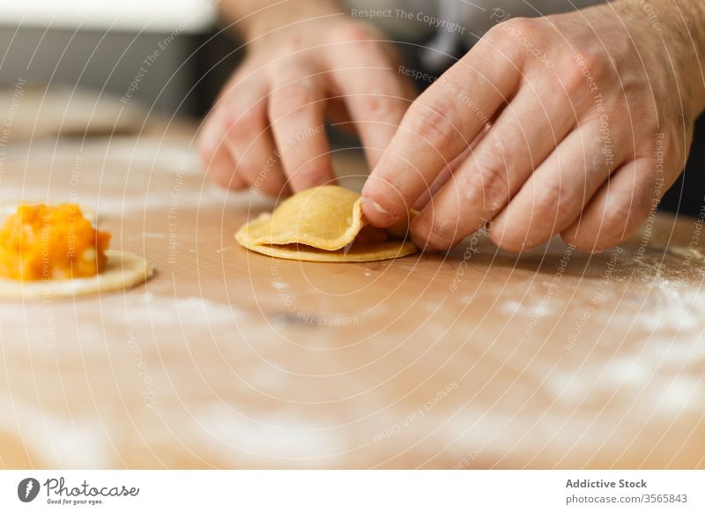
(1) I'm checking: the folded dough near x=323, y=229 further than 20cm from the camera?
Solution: Yes
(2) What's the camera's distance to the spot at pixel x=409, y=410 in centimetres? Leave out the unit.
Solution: 30.9
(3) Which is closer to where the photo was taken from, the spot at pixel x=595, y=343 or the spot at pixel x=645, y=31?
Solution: spot at pixel x=595, y=343
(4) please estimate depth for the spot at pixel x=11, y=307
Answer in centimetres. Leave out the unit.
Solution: 36.2
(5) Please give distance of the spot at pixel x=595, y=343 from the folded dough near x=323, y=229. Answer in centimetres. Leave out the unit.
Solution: 12.7
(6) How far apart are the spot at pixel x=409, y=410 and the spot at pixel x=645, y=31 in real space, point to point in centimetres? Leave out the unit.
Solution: 20.3
